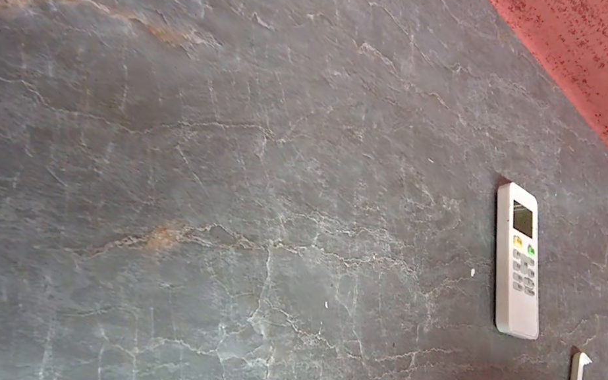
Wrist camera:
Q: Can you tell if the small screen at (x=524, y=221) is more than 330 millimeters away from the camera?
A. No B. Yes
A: B
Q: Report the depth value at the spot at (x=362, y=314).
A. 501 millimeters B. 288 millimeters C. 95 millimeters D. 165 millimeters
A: B
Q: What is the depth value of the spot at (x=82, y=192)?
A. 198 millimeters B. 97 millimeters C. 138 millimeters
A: A
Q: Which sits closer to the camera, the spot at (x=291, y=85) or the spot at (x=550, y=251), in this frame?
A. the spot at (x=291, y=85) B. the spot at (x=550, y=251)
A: A
